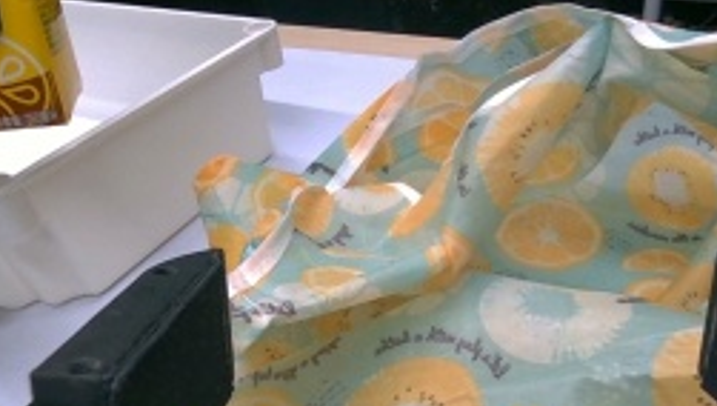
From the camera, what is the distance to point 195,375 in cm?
8.3

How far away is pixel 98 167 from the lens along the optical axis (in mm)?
294

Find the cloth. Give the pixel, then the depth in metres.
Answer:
(478,373), 0.181 metres

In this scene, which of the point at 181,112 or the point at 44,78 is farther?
the point at 181,112

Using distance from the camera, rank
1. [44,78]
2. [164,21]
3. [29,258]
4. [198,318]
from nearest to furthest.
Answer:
[198,318] → [44,78] → [29,258] → [164,21]

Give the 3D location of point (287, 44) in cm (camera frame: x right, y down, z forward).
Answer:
(-6.3, -14.4, 58.7)

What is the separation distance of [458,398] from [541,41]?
0.453 feet

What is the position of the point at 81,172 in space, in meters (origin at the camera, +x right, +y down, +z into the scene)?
(-0.121, -0.013, 0.286)

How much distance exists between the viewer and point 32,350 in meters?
0.295

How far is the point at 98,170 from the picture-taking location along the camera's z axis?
29.4 cm

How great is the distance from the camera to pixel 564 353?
0.577 feet

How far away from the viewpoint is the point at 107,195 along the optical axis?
0.303 m

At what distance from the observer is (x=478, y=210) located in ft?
0.686

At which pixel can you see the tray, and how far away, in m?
(112,170), 0.301 m

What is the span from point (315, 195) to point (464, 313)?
0.078 metres

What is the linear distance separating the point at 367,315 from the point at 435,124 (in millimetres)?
97

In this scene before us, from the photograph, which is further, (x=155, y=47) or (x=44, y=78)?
(x=155, y=47)

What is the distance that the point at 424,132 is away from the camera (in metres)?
0.277

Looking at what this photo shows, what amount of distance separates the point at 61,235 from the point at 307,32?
0.383 m
